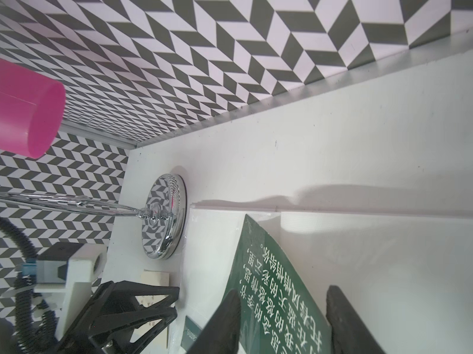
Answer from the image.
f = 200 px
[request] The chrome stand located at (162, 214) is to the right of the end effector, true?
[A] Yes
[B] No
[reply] [B] No
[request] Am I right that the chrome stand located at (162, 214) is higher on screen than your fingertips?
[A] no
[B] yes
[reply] [B] yes
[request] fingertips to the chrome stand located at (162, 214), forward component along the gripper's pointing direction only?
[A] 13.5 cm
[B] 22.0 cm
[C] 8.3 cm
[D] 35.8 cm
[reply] [B] 22.0 cm
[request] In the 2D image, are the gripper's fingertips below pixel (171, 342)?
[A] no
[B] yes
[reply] [A] no
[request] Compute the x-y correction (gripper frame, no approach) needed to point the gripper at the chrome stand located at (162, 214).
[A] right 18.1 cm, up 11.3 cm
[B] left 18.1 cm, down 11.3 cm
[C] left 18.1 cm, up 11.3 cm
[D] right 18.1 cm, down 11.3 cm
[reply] [B] left 18.1 cm, down 11.3 cm
